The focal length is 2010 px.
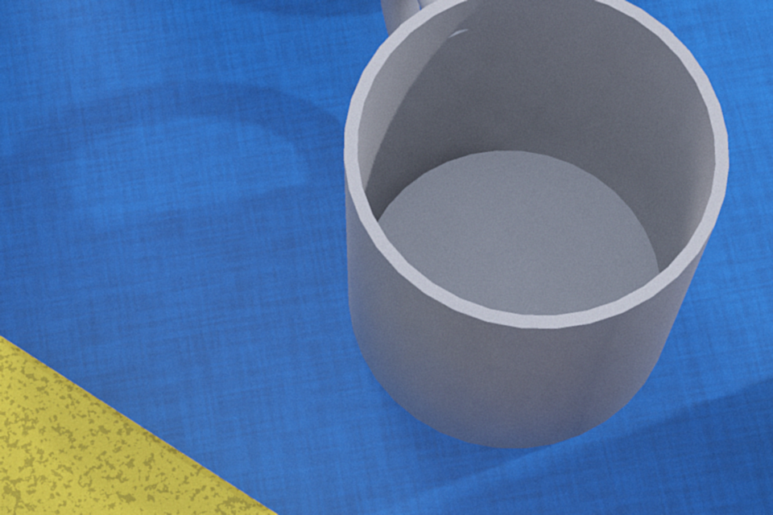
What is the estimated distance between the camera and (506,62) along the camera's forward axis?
50.6cm

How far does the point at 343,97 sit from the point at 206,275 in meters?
0.065

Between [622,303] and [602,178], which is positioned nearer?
[622,303]

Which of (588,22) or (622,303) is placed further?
(588,22)

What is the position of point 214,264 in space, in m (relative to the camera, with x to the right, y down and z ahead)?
(-0.047, 0.002, 0.548)

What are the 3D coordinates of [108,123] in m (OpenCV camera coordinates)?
(-0.078, -0.038, 0.563)

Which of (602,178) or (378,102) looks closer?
(378,102)

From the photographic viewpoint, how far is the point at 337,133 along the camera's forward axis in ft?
1.845

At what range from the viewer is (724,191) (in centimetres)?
45.3

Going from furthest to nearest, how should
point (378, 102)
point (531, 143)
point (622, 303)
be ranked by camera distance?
point (531, 143) → point (378, 102) → point (622, 303)

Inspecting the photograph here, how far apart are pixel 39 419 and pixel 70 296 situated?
0.200ft

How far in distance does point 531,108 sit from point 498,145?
0.082ft

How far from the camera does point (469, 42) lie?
49.1cm

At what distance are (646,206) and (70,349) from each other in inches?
6.27

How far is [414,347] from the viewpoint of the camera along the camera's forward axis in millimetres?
482

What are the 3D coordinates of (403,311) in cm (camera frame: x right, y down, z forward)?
(0.4, 1.3, 46.5)

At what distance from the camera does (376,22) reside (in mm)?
575

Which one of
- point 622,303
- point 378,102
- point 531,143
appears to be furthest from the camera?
point 531,143

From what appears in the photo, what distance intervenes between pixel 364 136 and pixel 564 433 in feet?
0.333

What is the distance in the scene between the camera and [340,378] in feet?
1.758

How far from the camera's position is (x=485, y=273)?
0.543m

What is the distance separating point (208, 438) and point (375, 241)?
0.350 ft

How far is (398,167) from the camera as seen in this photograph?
0.533 metres
